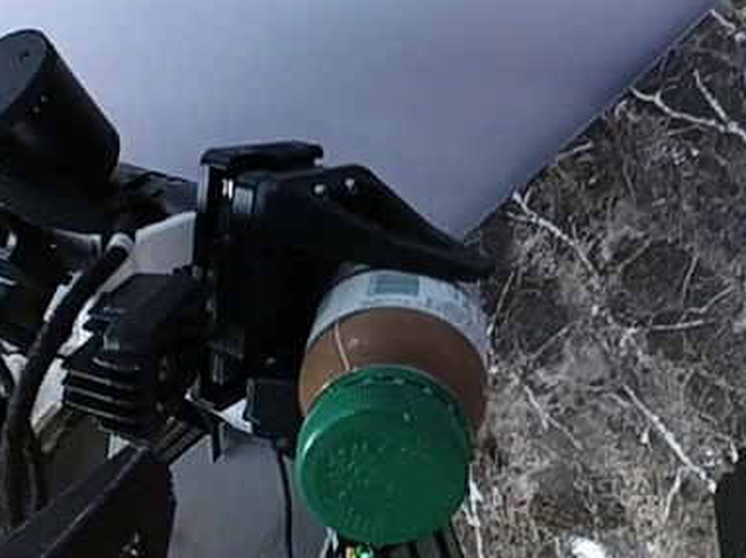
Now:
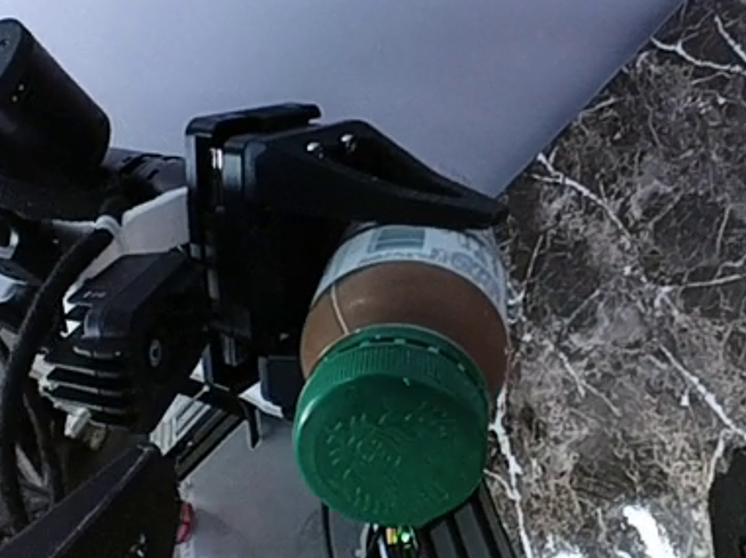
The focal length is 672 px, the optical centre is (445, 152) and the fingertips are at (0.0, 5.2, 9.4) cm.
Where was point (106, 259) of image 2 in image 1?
[121, 275]
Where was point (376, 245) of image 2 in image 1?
[375, 289]
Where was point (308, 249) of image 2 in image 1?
[304, 282]
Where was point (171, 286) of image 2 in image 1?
[184, 309]
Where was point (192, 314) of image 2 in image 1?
[197, 335]
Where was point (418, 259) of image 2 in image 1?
[414, 307]
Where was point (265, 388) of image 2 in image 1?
[249, 408]
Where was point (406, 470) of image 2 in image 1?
[396, 496]
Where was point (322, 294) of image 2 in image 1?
[324, 330]
